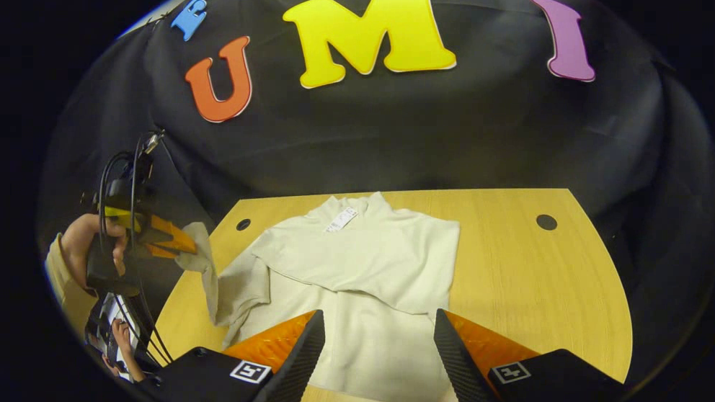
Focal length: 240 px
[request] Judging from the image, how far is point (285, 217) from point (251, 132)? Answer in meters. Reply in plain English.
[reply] The Euclidean distance from point (285, 217) to point (251, 132) measures 0.323 meters.
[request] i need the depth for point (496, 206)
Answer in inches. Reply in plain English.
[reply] The camera sees point (496, 206) at a depth of 20.3 inches.
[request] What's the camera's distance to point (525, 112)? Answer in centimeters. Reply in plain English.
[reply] The camera is separated from point (525, 112) by 41.2 centimeters.
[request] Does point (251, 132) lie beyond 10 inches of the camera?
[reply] yes
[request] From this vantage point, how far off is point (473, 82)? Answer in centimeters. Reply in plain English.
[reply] From where the picture was taken, point (473, 82) is about 41.2 centimeters away.
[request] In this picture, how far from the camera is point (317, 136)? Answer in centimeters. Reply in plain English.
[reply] The range from the camera to point (317, 136) is 60.9 centimeters.
